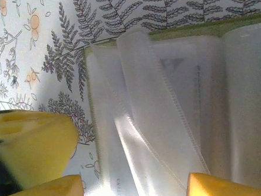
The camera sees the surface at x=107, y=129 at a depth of 5.6 in.
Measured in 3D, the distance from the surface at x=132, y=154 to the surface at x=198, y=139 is 1.6 in.
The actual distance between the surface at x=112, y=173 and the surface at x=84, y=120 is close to 1.6 in.
